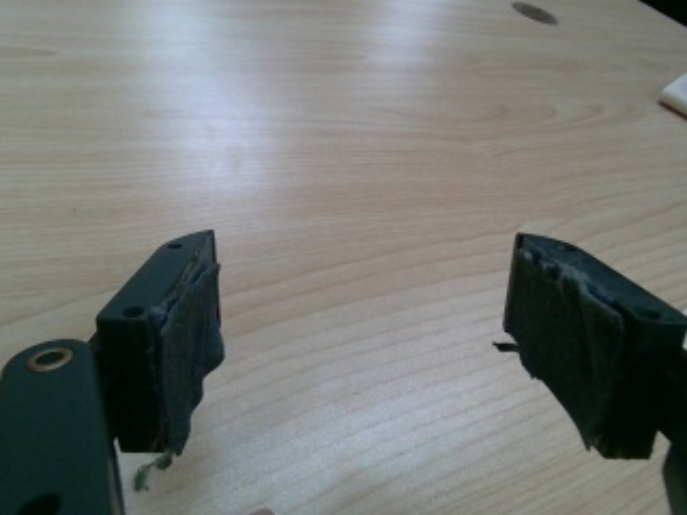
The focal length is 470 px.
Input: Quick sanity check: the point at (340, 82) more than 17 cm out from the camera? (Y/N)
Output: Y
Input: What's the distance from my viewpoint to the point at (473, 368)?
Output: 15.7 cm
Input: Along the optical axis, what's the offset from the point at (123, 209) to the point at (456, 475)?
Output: -3.0 cm
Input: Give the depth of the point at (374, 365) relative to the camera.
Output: 14.7 cm
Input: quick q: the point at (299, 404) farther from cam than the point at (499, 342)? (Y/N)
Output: N
